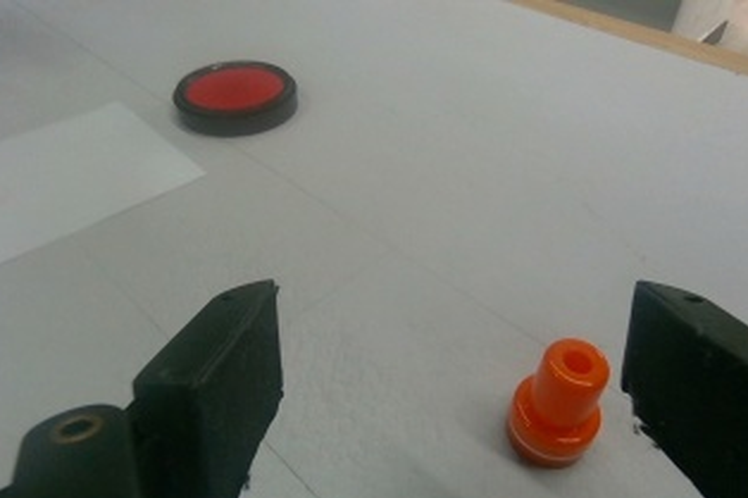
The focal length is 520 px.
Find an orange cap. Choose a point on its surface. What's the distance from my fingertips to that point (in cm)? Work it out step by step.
Where the fingertips would meet: at (447, 315), depth ≈ 11.2 cm
Orange cap: at (553, 427), depth ≈ 14.8 cm
Forward = object depth − fingertip depth = 14.8 − 11.2 = 3.6 cm
Right of the fingertips ≈ 3.3 cm
Down from the fingertips ≈ 3.4 cm
Straight-line distance = √(forward² + right² + down²) = √(3.6² + 3.3² + 3.4²) = 6.0 cm
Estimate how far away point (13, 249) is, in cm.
21.8
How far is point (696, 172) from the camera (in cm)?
27.2
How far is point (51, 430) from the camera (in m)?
0.063
